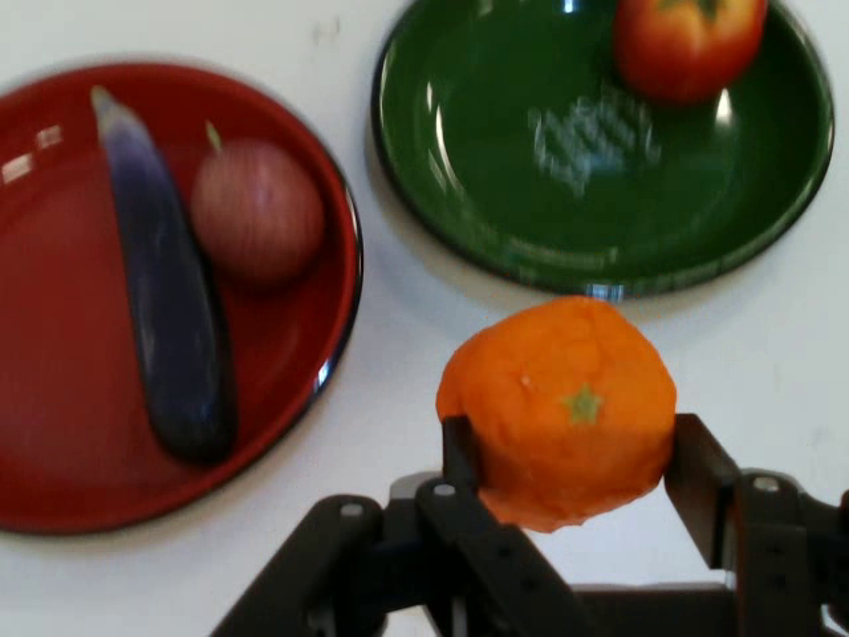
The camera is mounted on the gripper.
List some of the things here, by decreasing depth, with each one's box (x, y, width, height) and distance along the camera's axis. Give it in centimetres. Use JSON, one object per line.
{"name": "green plate", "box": [373, 0, 461, 300], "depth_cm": 42.5}
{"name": "red tomato", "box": [614, 0, 154, 104], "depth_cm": 38.3}
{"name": "red plate", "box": [0, 64, 362, 469], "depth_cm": 37.1}
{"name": "red onion", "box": [190, 139, 135, 148], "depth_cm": 35.6}
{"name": "purple eggplant", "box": [92, 88, 145, 375], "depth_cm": 35.3}

